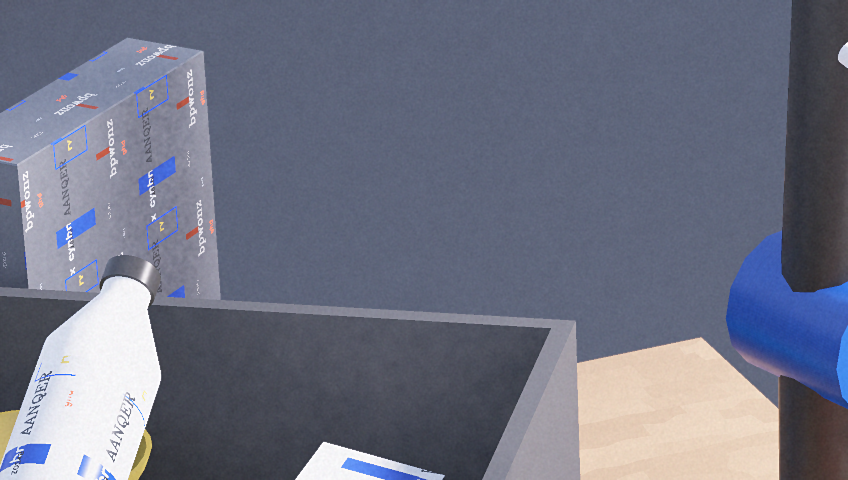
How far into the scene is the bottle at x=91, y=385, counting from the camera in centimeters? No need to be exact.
roughly 201 cm
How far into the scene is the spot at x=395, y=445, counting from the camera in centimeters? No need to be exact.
roughly 217 cm
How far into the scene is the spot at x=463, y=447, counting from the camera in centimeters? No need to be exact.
roughly 217 cm
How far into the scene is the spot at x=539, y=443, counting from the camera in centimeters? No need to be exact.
roughly 205 cm
